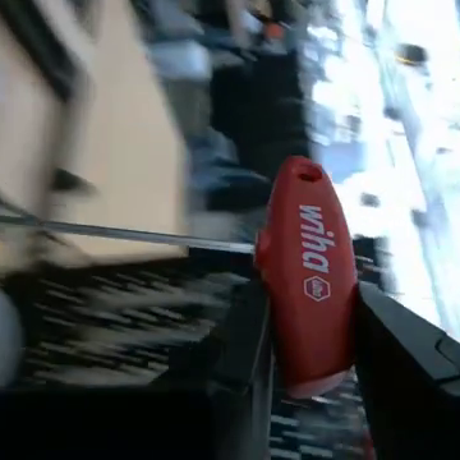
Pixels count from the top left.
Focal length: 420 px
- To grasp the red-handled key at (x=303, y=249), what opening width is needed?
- 2.3 centimeters.
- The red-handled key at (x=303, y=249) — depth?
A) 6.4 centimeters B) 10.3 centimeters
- B
